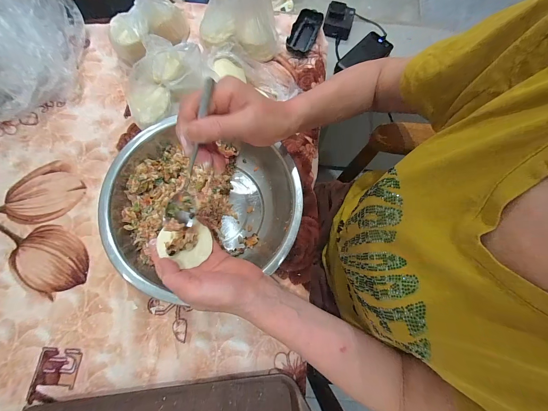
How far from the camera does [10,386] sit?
0.334 meters

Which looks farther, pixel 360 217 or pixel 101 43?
pixel 101 43

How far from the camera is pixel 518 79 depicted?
0.612ft

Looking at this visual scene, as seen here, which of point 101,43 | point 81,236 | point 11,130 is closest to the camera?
point 81,236

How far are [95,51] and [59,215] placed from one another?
1.149 feet

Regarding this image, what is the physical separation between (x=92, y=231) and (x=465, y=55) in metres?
0.549

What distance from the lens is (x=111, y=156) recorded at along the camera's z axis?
0.428 meters

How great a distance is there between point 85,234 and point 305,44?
1.861 ft

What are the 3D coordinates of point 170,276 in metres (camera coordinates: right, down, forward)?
(-0.112, 0.077, 0.254)

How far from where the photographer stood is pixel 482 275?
17.0 cm

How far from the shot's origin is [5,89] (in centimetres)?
40.0

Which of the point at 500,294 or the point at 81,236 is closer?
the point at 500,294

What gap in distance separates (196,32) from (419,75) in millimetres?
467

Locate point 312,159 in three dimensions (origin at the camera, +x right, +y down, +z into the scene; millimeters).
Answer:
(73, -87, 445)

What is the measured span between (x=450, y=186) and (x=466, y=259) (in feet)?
0.191

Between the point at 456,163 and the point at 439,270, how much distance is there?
0.291ft

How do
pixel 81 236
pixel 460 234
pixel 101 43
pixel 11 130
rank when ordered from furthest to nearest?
pixel 101 43 > pixel 11 130 > pixel 81 236 > pixel 460 234

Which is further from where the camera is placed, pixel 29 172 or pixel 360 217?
pixel 29 172

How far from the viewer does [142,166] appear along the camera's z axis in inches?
14.31

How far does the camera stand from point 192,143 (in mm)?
225

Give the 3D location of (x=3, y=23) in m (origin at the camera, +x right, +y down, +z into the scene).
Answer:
(-0.449, -0.303, 0.390)

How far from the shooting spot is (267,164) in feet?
1.333

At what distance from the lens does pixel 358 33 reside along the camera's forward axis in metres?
0.635
